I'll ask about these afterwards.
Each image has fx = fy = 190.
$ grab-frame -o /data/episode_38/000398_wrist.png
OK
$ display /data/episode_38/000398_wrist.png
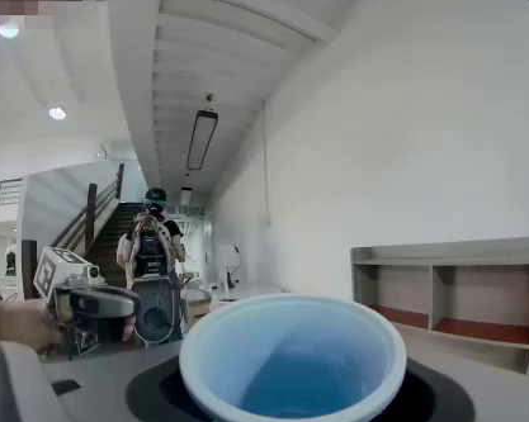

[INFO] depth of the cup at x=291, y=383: 83 millimeters
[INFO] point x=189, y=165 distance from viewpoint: 2638 millimeters
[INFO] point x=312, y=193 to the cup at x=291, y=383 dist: 1153 millimeters
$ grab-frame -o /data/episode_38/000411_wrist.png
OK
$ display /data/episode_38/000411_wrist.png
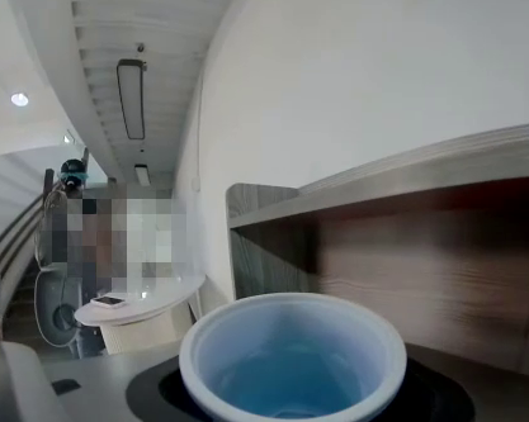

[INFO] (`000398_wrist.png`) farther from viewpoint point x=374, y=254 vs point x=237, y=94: Point x=237, y=94
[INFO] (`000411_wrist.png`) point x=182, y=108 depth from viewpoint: 2340 millimeters
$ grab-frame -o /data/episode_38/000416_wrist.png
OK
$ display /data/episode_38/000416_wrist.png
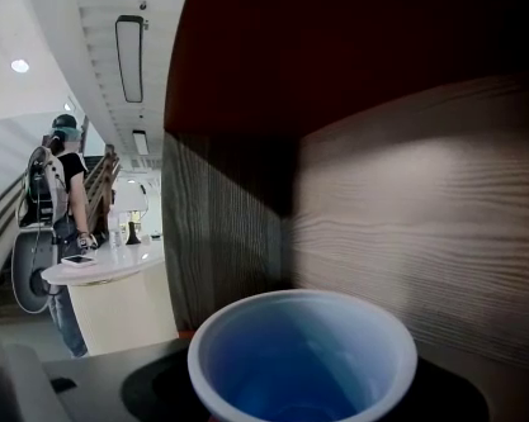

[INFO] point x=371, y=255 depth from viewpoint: 122 millimeters
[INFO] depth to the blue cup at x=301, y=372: 86 millimeters
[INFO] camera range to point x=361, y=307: 81 millimeters
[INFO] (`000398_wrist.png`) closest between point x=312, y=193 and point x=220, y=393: Point x=220, y=393
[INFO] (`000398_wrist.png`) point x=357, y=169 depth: 867 millimeters
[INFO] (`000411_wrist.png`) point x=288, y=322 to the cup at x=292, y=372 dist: 32 millimeters
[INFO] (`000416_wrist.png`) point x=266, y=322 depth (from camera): 92 millimeters
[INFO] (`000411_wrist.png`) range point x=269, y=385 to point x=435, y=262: 184 millimeters
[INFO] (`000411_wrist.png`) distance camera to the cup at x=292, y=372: 83 millimeters
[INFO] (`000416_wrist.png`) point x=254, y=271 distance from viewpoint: 218 millimeters
